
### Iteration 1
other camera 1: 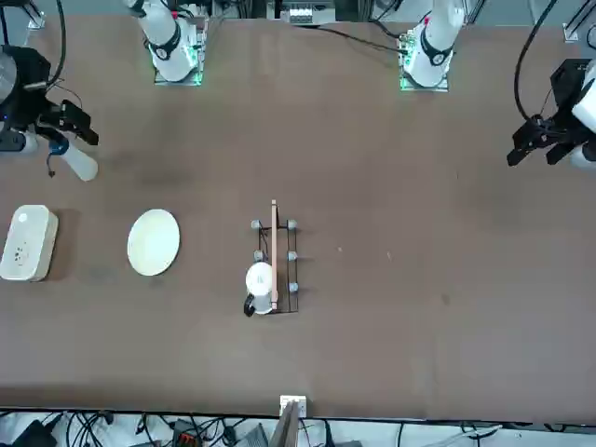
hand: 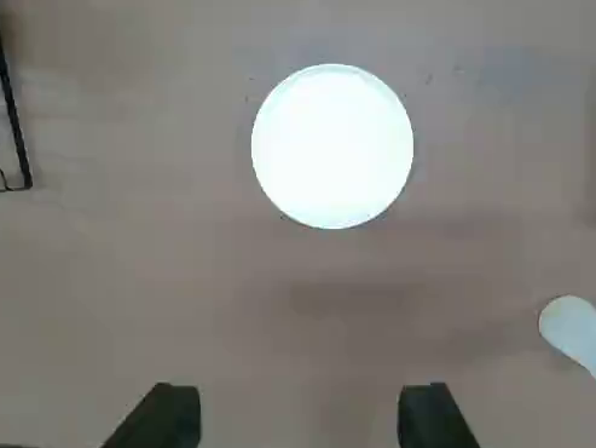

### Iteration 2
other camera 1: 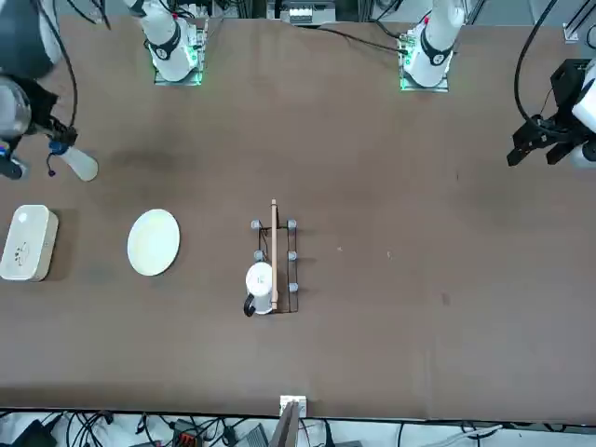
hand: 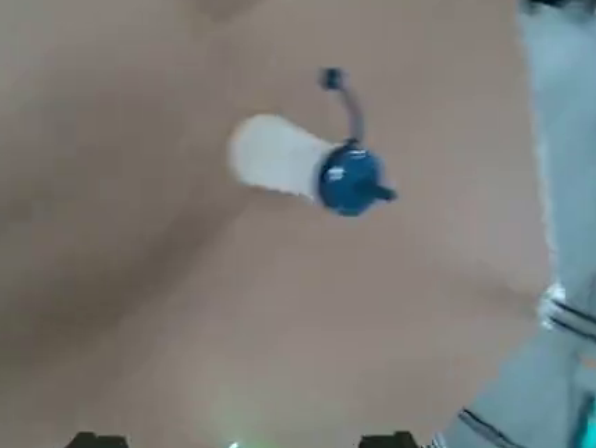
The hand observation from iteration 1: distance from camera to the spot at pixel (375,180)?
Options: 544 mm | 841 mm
544 mm
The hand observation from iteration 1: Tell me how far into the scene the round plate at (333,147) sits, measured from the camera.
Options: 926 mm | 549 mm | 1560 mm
549 mm
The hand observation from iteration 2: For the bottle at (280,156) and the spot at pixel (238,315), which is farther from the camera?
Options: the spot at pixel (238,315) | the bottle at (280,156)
the spot at pixel (238,315)
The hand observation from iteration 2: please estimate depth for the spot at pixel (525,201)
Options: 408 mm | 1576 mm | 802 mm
802 mm
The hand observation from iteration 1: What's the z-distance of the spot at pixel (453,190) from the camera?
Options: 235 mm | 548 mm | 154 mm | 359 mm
548 mm
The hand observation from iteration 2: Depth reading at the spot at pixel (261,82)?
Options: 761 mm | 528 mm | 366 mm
528 mm
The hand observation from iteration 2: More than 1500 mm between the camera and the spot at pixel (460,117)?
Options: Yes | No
No
